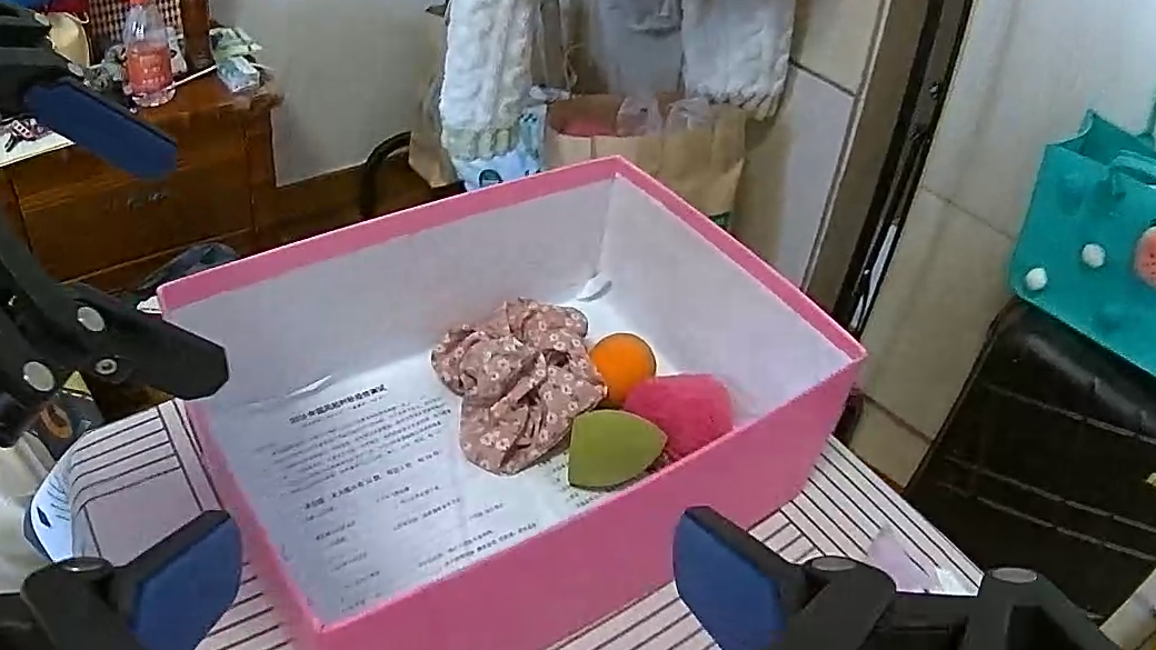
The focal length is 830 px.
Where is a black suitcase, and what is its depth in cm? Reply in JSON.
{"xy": [1066, 467], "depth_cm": 75.4}
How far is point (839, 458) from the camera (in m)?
0.459
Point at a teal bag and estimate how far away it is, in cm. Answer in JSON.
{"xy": [1146, 256], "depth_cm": 62.8}
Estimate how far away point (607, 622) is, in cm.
37.9
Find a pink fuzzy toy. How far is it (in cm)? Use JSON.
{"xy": [689, 407], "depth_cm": 43.7}
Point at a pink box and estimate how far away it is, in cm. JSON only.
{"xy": [449, 612], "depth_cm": 29.1}
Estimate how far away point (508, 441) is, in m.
0.439
